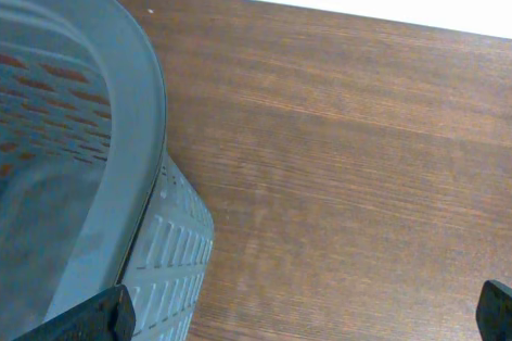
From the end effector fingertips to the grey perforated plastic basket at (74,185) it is 15.2in.
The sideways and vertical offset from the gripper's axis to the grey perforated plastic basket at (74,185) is 10.1in left and 4.0in down.
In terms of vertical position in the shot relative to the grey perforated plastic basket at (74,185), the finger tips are further down.
